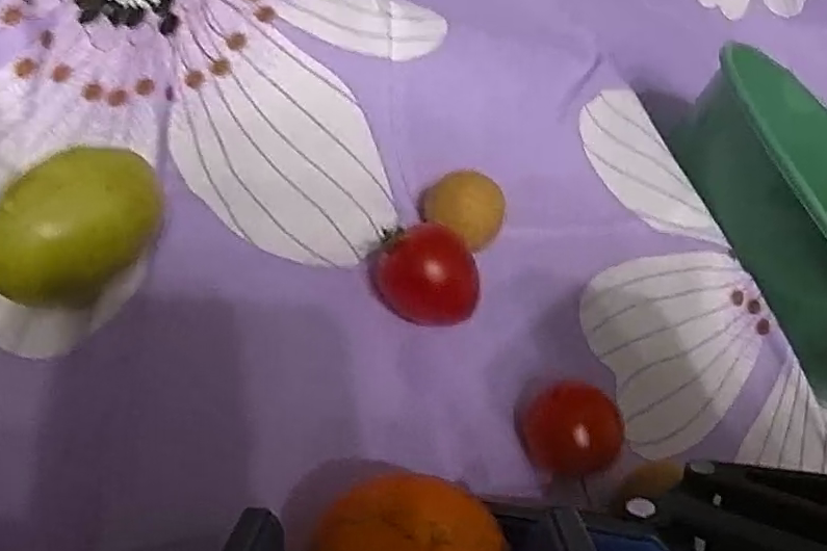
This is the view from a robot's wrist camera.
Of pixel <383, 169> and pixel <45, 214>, pixel <45, 214> is higher.
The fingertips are 2.4 cm off the table.
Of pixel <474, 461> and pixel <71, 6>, pixel <71, 6> is higher.
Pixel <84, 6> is 2.2 cm above the table.
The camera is 14.0 cm above the table.
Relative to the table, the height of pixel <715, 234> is 3.1 cm.
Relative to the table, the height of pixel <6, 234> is 2.5 cm.
